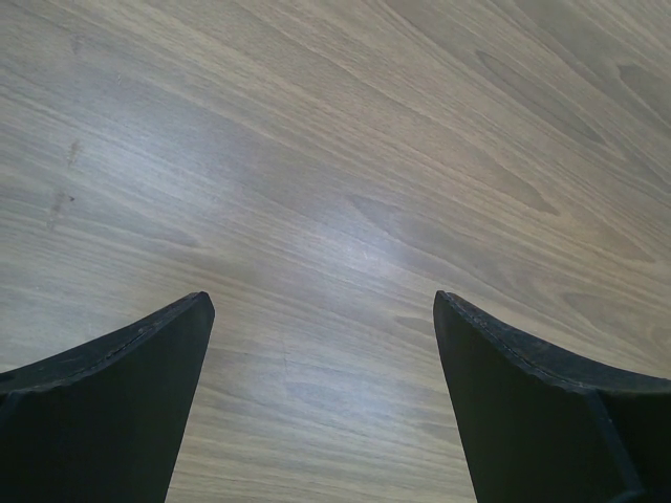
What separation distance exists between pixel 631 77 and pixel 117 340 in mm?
464

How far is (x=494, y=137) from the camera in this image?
324 millimetres

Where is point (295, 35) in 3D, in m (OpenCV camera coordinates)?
(-0.028, -0.146, 0.267)

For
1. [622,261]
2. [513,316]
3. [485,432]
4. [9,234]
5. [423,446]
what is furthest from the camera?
[622,261]

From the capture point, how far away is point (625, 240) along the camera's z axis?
37.9cm

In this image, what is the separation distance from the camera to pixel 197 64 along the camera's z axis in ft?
0.81

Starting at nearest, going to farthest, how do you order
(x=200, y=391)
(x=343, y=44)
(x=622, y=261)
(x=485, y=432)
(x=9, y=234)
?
(x=485, y=432), (x=9, y=234), (x=200, y=391), (x=343, y=44), (x=622, y=261)

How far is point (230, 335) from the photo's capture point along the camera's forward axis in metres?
0.26

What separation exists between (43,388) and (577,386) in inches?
3.48

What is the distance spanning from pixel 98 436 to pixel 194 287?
178 mm

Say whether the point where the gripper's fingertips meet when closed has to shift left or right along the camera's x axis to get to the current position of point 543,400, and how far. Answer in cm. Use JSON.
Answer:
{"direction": "right", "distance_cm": 4.3}

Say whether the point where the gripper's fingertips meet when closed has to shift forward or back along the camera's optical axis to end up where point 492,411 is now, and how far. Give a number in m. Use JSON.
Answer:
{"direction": "back", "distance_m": 0.050}

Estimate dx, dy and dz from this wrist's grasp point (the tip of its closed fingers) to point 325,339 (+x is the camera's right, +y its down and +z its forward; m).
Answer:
(-0.003, 0.040, 0.134)

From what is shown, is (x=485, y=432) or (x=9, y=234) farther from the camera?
(x=9, y=234)

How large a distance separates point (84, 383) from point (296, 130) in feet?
0.73

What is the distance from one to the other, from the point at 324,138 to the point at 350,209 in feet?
0.17

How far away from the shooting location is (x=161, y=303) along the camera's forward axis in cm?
24.7

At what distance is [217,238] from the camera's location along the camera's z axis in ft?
0.84

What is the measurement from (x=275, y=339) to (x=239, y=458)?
0.266 feet

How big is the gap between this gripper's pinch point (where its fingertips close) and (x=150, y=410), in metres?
0.07

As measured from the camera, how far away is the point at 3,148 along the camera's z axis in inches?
8.54

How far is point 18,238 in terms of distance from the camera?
0.22 m

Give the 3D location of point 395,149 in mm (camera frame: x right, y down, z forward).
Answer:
(41, -78, 295)

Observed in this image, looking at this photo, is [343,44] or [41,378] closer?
[41,378]

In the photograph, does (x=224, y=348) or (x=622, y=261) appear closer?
(x=224, y=348)

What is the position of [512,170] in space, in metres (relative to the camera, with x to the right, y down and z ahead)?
(0.141, -0.071, 0.332)

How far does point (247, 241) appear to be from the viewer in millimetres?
263
